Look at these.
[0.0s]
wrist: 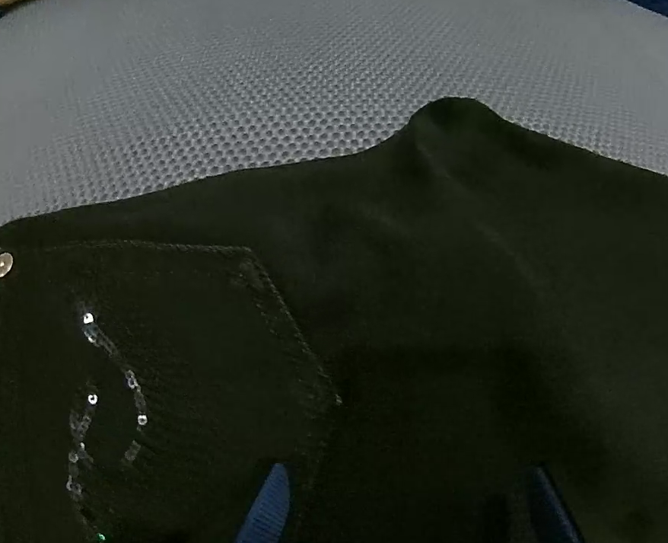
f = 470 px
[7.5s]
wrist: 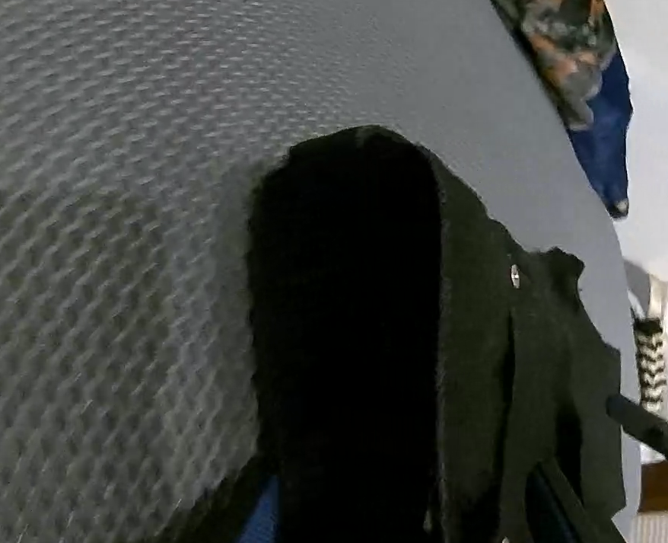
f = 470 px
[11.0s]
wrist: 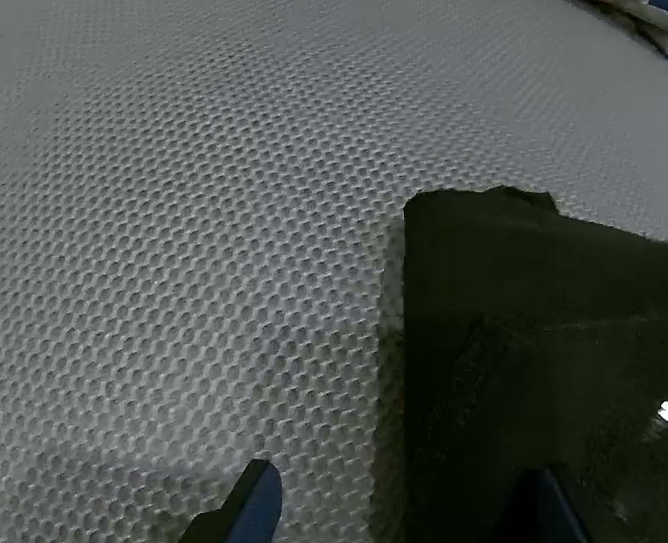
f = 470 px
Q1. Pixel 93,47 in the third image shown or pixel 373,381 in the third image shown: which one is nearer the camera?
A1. pixel 373,381 in the third image shown

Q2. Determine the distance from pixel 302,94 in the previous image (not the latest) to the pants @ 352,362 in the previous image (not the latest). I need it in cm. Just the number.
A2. 9.5

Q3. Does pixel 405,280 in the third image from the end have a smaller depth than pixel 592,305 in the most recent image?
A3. no

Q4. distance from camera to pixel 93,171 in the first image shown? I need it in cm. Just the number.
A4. 20.9

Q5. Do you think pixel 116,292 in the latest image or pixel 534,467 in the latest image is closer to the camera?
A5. pixel 534,467 in the latest image

